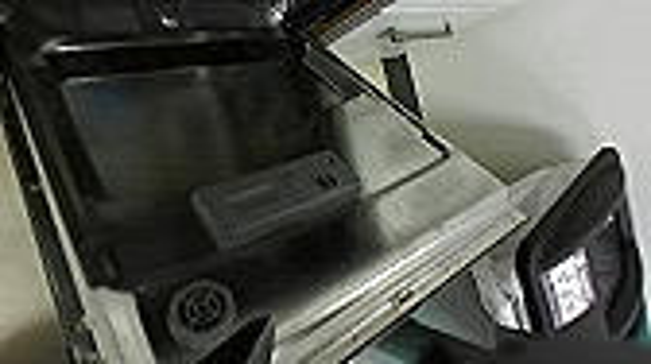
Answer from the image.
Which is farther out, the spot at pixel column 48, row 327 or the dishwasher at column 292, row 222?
The spot at pixel column 48, row 327
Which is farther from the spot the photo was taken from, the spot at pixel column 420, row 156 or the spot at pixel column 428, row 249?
The spot at pixel column 420, row 156
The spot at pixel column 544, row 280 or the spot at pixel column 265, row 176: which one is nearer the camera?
The spot at pixel column 265, row 176
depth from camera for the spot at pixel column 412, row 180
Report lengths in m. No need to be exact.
0.53 meters
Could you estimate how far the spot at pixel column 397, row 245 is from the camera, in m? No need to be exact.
0.43 meters
